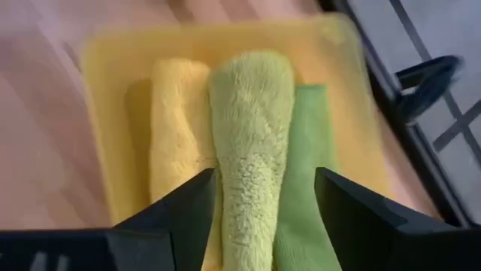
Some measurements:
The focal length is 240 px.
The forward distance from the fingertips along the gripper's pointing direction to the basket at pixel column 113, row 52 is 9.6 centimetres.
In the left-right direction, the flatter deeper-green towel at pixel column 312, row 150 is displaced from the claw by 4.3 centimetres right.
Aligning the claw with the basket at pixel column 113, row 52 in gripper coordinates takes 10.7 centimetres left and 5.1 centimetres up.
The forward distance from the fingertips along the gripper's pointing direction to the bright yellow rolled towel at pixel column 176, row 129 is 5.8 centimetres.
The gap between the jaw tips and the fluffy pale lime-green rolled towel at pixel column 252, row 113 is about 6.2 centimetres.
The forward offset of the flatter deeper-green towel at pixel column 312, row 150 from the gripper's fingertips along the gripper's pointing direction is 7.3 centimetres.
